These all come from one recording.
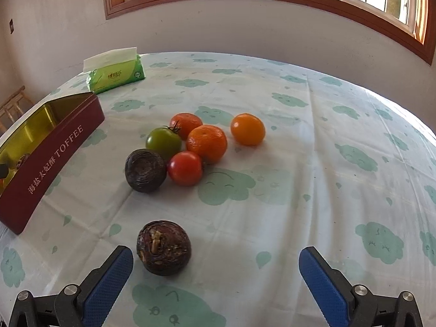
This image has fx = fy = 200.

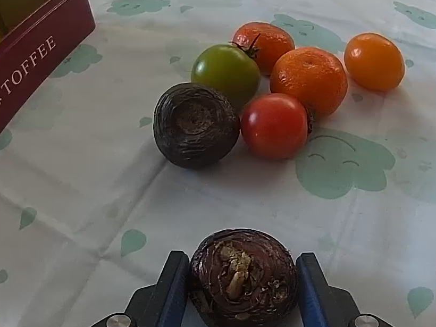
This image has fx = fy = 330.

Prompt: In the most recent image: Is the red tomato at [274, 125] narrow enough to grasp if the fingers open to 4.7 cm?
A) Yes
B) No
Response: A)

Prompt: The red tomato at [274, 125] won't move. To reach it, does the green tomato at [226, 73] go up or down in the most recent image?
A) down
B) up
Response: A)

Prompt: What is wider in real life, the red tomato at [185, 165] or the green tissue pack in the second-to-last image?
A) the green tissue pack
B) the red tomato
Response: A)

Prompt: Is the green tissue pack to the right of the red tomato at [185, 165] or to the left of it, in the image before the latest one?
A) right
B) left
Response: B)

